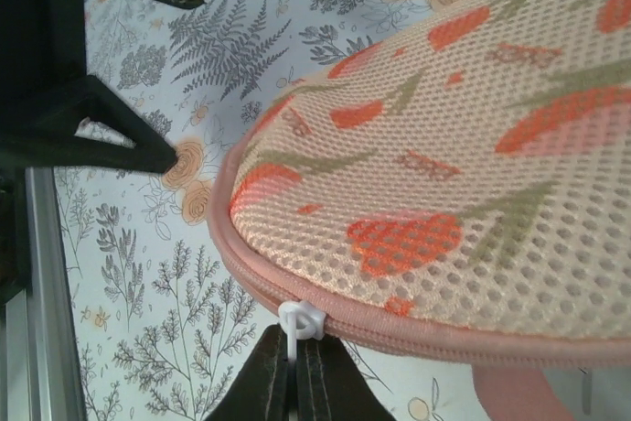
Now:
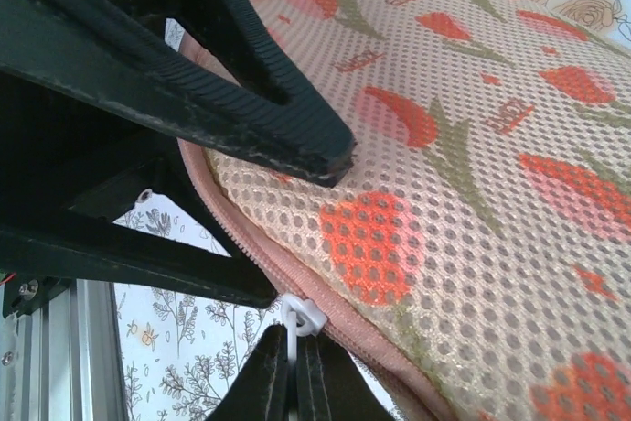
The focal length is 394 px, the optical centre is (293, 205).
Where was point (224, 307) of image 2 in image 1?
[168, 279]
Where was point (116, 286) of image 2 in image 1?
[70, 278]
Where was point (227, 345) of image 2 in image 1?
[171, 313]
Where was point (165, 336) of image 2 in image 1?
[116, 315]
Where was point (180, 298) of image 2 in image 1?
[129, 279]
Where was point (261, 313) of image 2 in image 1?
[200, 279]
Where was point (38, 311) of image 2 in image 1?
out of view
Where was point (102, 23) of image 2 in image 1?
moved
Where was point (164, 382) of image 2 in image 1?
[116, 356]
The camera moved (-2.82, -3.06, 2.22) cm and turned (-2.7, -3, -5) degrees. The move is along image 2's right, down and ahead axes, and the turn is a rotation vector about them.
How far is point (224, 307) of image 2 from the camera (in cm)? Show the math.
In image 1: (168, 279)
Lens distortion: small
Without the rotation = (168, 279) rotated by (2.7, 3, 5) degrees = (186, 249)
Parallax in y = 249 − 307 = -58 px
Pixels from centre = 249 − 205 = 44 px
Depth = (focal length × move down − pixels from centre × move ahead) / parallax = (394 × (-3.06) − 44 × 2.22) / (-58) = (-1205.64 − 97.68) / (-58) = -1303.32 / (-58) = 22.5 cm
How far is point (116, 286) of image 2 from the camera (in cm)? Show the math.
In image 1: (70, 278)
Lens distortion: small
Without the rotation = (70, 278) rotated by (2.7, 3, 5) degrees = (93, 239)
Parallax in y = 239 − 286 = -47 px
Pixels from centre = 239 − 205 = 34 px
Depth = (focal length × move down − pixels from centre × move ahead) / parallax = (394 × (-3.06) − 34 × 2.22) / (-47) = (-1205.64 − 75.48) / (-47) = -1281.12 / (-47) = 27.3 cm
